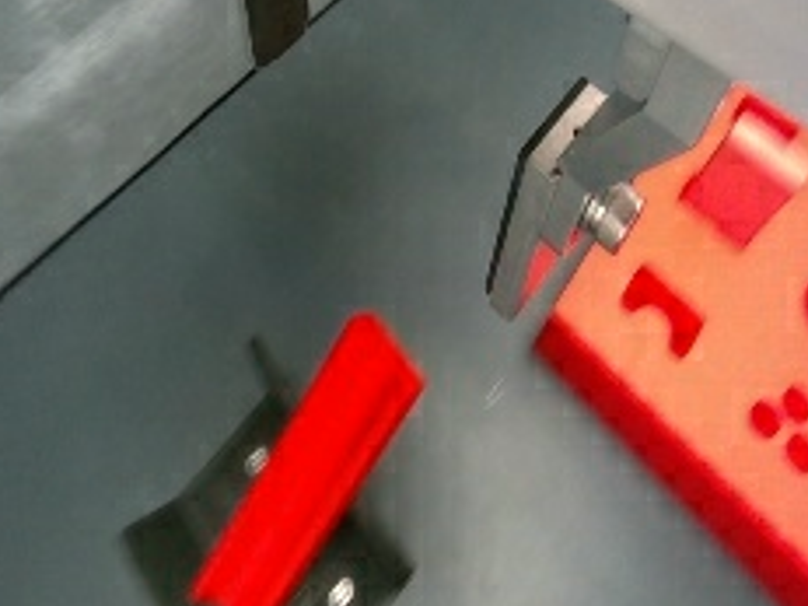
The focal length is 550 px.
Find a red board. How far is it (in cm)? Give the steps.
Position in the image: (355, 404)
Opposite edges: (264, 469), (342, 516)
Size in pixels = √((342 - 264)² + (516 - 469)²) = 91 px
Actual size ≈ 4.4 cm
Distance from the camera = focal length × actual size / size in pixels = 550 × 4.4 / 91 = 26.6 cm
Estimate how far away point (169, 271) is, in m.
0.387
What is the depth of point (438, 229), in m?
0.395
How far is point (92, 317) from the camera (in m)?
0.376
